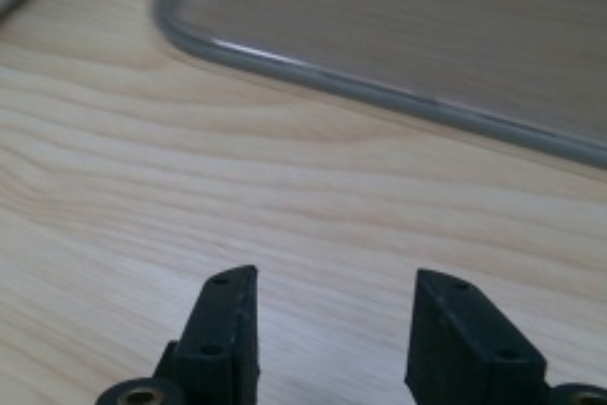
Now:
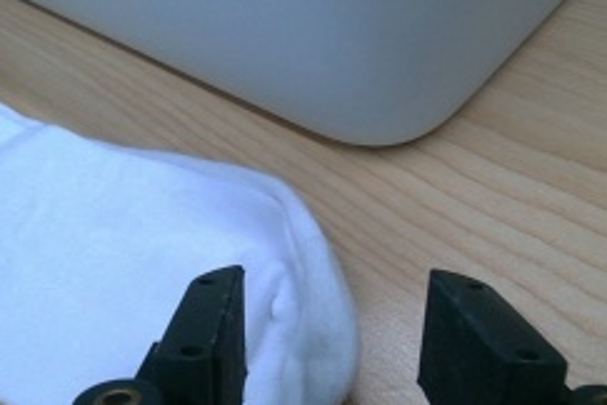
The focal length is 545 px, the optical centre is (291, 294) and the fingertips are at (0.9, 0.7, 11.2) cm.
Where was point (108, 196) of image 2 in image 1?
out of view
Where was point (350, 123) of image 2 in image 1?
out of view
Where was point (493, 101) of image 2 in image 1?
[19, 22]
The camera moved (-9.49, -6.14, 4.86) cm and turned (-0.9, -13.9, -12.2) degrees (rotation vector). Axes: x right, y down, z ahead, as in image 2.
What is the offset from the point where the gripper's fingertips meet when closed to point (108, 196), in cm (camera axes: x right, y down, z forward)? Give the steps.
Same point in image 1: out of view, so can't triangulate
Depth ≈ 16.4 cm
Right of the camera = (x − centre x) × depth / focal length = (108 − 291) × 16.4 / 545 = -5.5 cm
Down from the camera = (y − centre y) × depth / focal length = (196 − 294) × 16.4 / 545 = -2.9 cm
From the fingertips = (right, down, depth) − fingertips = (-5.5, -2.9, 16.4) − (0.9, 0.7, 11.2) = (-6.4, -3.6, 5.2) cm
Would closing now pinch that exact spot? no
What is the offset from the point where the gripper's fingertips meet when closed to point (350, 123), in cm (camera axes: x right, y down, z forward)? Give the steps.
Same point in image 1: out of view, so can't triangulate
Depth ≈ 16.1 cm
Right of the camera = (x − centre x) × depth / focal length = (350 − 291) × 16.1 / 545 = 1.7 cm
Down from the camera = (y − centre y) × depth / focal length = (123 − 294) × 16.1 / 545 = -5.1 cm
From the fingertips = (right, down, depth) − fingertips = (1.7, -5.1, 16.1) − (0.9, 0.7, 11.2) = (0.8, -5.8, 4.9) cm
Would closing now pinch that exact spot? no
